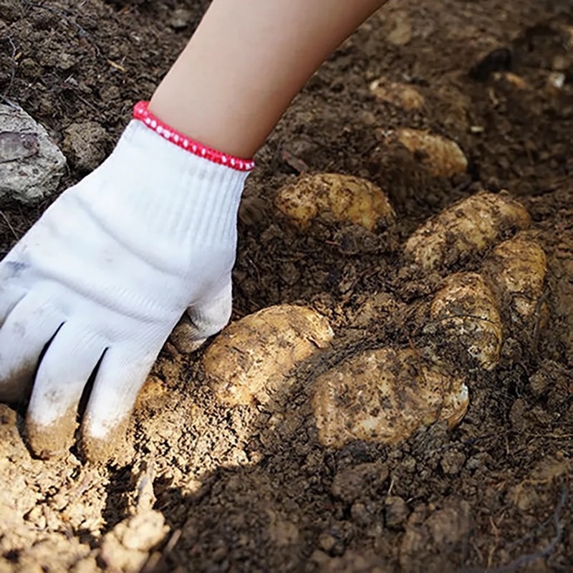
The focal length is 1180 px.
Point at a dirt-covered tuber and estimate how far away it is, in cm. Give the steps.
Pixel: (385, 397)
Endpoints: (314, 408), (465, 385)
Size in the image = √((465 - 314)² + (408 - 385)²) = 153 px
True size ≈ 10.5 cm
Depth = focal length · true size / size in the image = 1180 · 10.5 / 153 = 81.0 cm
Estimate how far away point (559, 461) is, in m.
0.781
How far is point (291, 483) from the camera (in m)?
0.782
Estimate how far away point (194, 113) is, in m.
0.783
